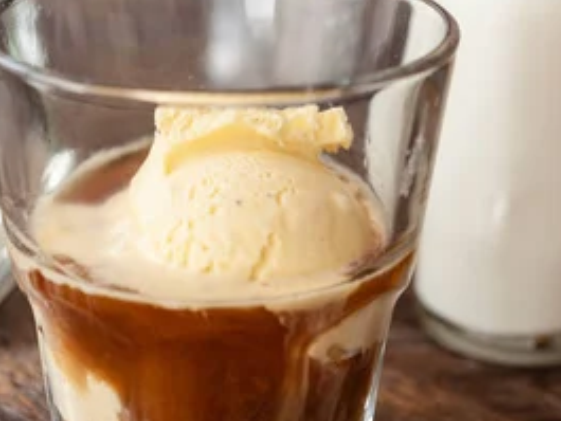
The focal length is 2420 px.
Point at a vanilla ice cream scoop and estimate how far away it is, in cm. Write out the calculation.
Pixel: (250, 195)
Edges: (132, 182), (371, 210)
Apparent span = √((371 - 132)² + (210 - 182)²) = 241 px
Real span ≈ 4.6 cm
Depth = focal length · real span / apparent span = 2420 · 4.6 / 241 = 46.2 cm
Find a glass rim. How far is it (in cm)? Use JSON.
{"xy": [208, 98], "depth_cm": 42.6}
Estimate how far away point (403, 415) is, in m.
0.512
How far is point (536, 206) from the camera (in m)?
0.533
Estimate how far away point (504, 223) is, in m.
0.535
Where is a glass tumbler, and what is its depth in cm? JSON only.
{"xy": [197, 352], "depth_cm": 44.8}
